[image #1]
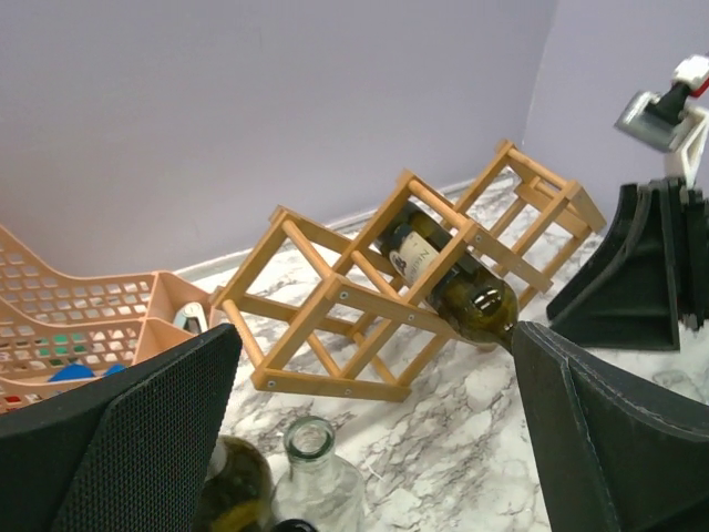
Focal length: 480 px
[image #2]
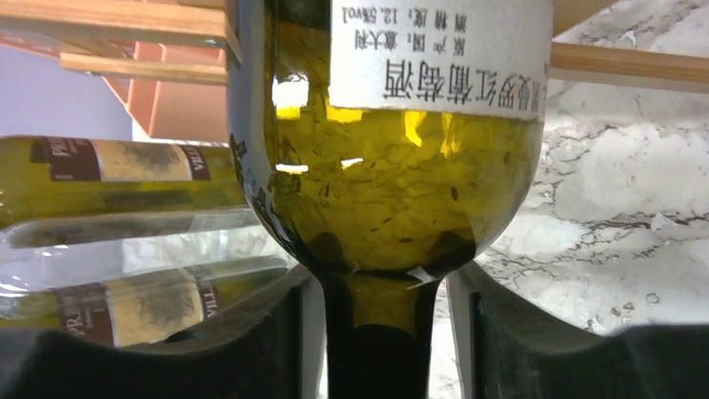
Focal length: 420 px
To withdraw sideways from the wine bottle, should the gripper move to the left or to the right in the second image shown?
right

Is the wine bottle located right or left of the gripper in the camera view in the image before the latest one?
left

